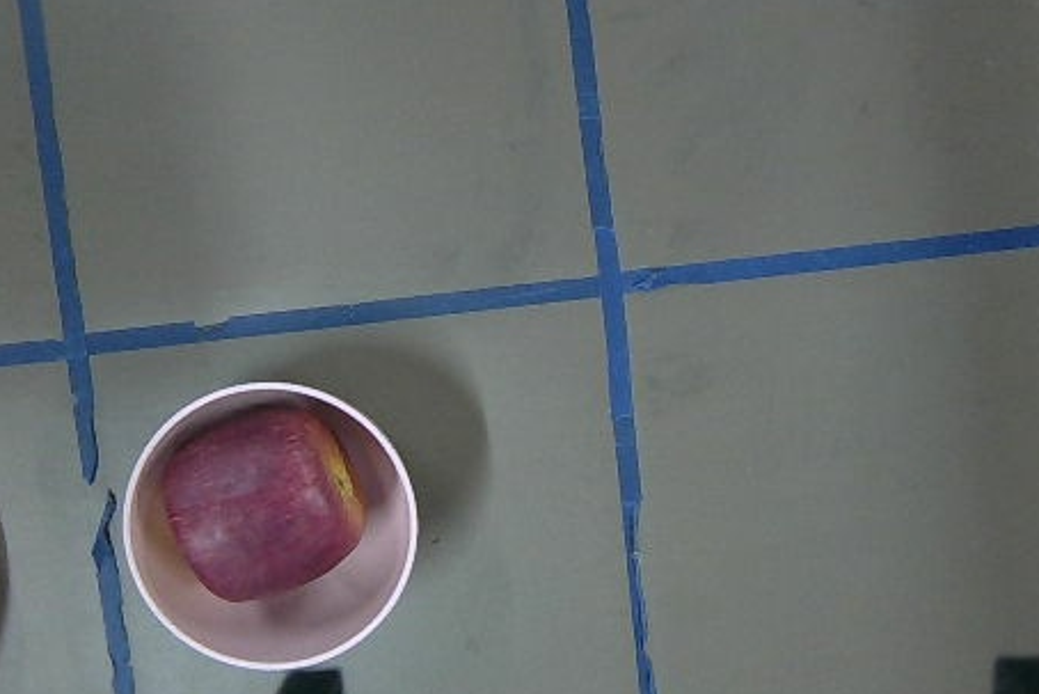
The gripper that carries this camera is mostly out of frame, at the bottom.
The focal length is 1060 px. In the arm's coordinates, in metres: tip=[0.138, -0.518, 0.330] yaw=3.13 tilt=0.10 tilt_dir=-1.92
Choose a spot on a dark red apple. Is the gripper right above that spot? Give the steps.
Dark red apple: at (262, 498)
Going straight down, the gripper lands at: (593, 427)
Gap right in the picture ≈ -0.136 m
Gap up in the picture ≈ -0.019 m
Picture right, in the arm's axes = (cos(yaw), sin(yaw)) = (cos(3.13), sin(3.13)) = (-1.000, 0.012)
Picture up, in the arm's axes = (-sin(yaw), cos(yaw)) = (-0.012, -1.000)
Move = gap right * picture right + gap up * picture up = -0.136 * (-1.000, 0.012) + (-0.019) * (-0.012, -1.000) = (0.136, 0.017) m
Target = tip + move = (0.138, -0.518) + (0.136, 0.017) = (0.274, -0.501) m
Distance to move = sqrt(0.136^2 + 0.017^2) = 0.137 m
Lined up (within 0.02 m)? 0.137 >= 0.02, so no
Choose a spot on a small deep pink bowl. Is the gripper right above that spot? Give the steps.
Small deep pink bowl: at (316, 621)
Going straight down, the gripper lands at: (593, 427)
Gap right in the picture ≈ -0.124 m
Gap up in the picture ≈ -0.080 m
Picture right, in the arm's axes = (cos(yaw), sin(yaw)) = (cos(3.13), sin(3.13)) = (-1.000, 0.012)
Picture up, in the arm's axes = (-sin(yaw), cos(yaw)) = (-0.012, -1.000)
Move = gap right * picture right + gap up * picture up = -0.124 * (-1.000, 0.012) + (-0.080) * (-0.012, -1.000) = (0.125, 0.079) m
Target = tip + move = (0.138, -0.518) + (0.125, 0.079) = (0.263, -0.439) m
Distance to move = sqrt(0.125^2 + 0.079^2) = 0.148 m
Lined up (within 0.02 m)? 0.148 >= 0.02, so no
